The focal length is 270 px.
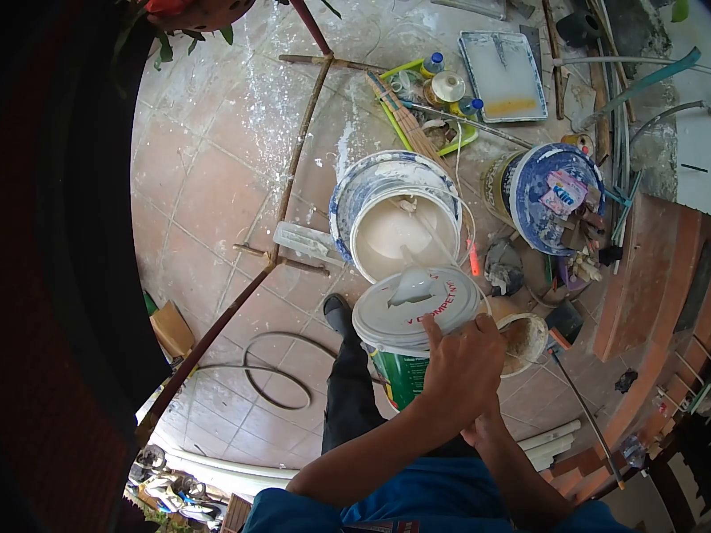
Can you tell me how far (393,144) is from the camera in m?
0.862

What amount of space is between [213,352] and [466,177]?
1467 millimetres

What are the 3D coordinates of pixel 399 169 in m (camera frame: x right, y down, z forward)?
(0.093, -0.216, 0.574)

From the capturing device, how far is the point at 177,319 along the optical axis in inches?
46.35

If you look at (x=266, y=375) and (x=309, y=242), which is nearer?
(x=309, y=242)

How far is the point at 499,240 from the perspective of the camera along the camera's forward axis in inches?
36.80

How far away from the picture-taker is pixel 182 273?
112.1 cm

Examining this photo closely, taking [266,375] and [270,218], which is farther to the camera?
[266,375]

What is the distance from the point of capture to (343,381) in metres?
0.726

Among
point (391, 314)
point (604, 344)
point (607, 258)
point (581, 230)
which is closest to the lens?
point (391, 314)

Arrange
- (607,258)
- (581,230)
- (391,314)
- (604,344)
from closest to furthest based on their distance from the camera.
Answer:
1. (391,314)
2. (581,230)
3. (607,258)
4. (604,344)

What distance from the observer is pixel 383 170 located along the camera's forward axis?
578 millimetres

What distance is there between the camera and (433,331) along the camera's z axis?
28.3 cm

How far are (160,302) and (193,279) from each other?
0.976 feet

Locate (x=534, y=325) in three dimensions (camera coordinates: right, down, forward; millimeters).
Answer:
(693, 226, 878)

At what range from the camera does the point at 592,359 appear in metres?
1.132

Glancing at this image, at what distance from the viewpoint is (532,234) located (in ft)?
1.887

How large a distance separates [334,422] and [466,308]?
44.9 centimetres

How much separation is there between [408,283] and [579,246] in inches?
20.92

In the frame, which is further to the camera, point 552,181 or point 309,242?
point 309,242

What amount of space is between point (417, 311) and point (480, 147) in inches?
31.09

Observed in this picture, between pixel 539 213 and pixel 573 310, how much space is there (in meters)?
0.835

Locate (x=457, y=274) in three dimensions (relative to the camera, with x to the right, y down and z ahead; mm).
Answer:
(154, 11, 394)
